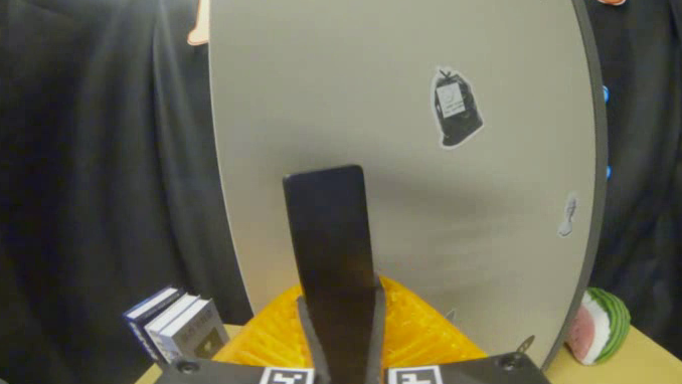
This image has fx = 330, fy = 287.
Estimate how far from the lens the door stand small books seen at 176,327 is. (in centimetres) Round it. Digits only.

45

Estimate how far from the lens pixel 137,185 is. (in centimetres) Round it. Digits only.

80

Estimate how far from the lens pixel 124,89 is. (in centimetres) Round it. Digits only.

74

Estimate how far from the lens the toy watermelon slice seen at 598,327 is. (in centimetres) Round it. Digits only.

45

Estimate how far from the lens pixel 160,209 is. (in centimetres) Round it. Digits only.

87

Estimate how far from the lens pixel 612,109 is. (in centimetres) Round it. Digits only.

60

